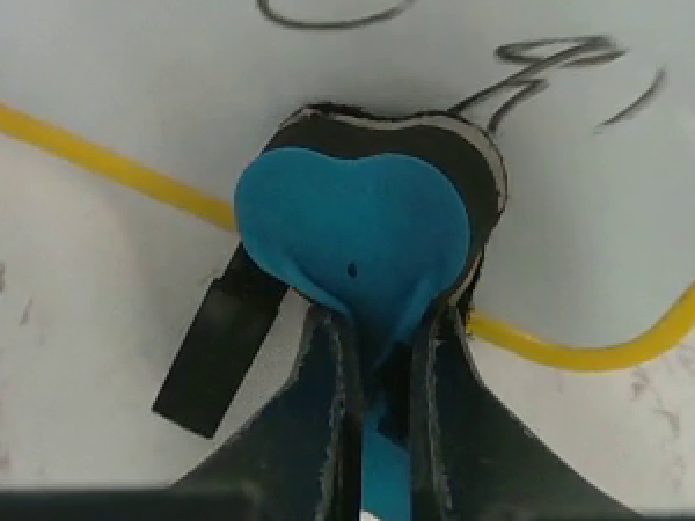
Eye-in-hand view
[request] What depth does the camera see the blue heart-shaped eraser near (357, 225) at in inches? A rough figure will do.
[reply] 5 in
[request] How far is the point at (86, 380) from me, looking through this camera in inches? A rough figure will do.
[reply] 7 in
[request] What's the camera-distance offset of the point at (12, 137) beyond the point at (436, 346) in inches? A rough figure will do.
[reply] 2 in
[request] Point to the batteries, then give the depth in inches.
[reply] not visible
